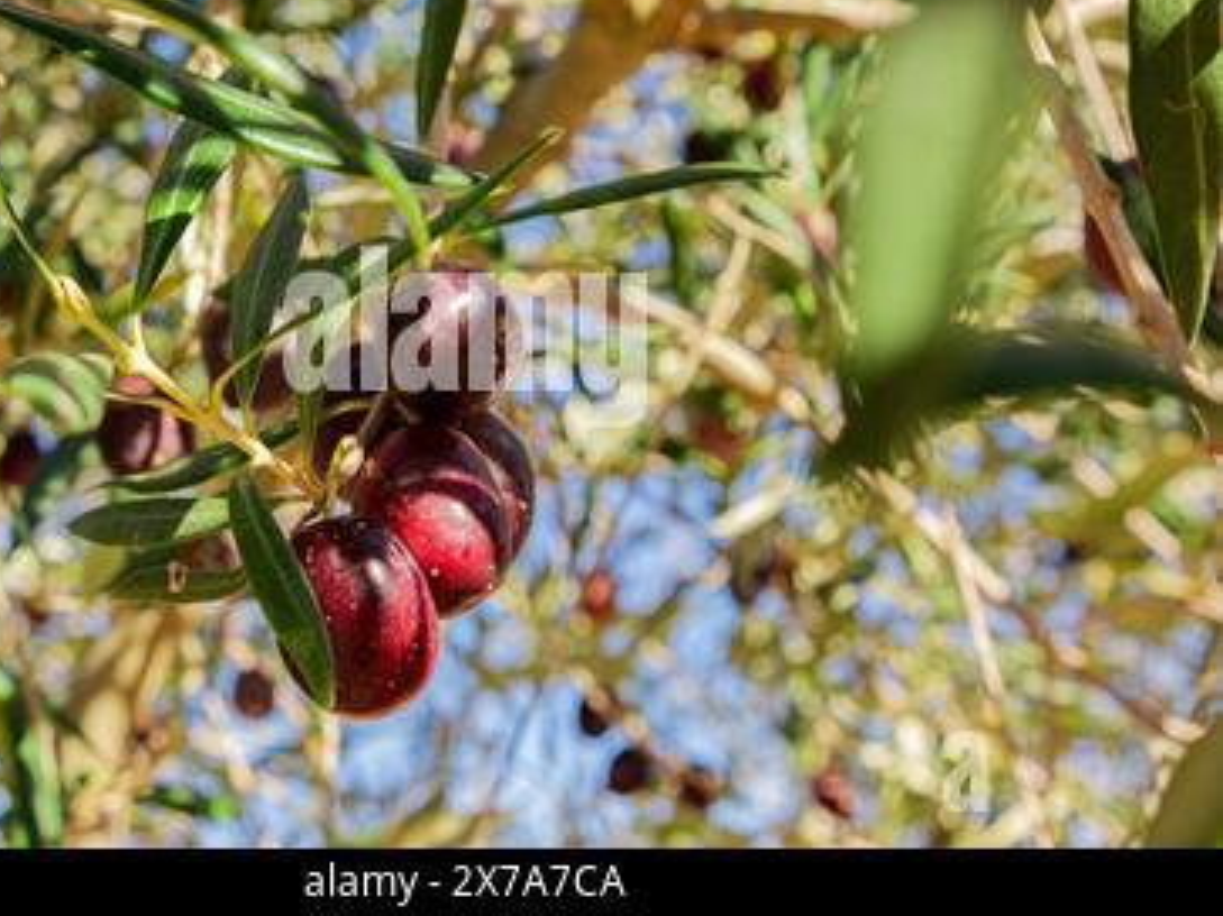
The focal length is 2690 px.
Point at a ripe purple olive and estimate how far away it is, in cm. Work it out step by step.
Pixel: (368, 614)
Opposite edges: (345, 516), (395, 708)
Size in pixels = √((395 − 345)² + (708 − 516)²) = 198 px
Real size ≈ 2.1 cm
Depth = focal length × real size ÷ size in pixels = 2690 × 2.1 ÷ 198 = 28.5 cm
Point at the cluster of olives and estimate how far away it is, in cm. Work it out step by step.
Pixel: (399, 483)
Opposite edges: (392, 298), (412, 695)
Size in pixels = √((412 − 392)² + (695 − 298)²) = 398 px
Real size ≈ 4.5 cm
Depth = focal length × real size ÷ size in pixels = 2690 × 4.5 ÷ 398 = 30.4 cm
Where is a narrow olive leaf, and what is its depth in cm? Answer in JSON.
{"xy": [210, 99], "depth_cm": 26.8}
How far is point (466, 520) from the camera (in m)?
0.300
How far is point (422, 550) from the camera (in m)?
0.299
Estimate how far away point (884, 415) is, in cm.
17.5
